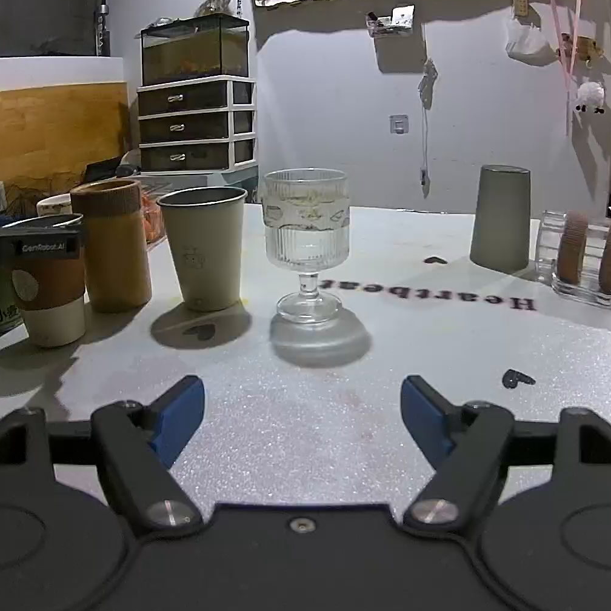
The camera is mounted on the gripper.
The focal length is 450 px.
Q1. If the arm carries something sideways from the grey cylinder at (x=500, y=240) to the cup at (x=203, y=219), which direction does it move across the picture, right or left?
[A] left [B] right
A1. A

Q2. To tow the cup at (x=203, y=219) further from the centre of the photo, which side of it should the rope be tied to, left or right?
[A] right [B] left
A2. B

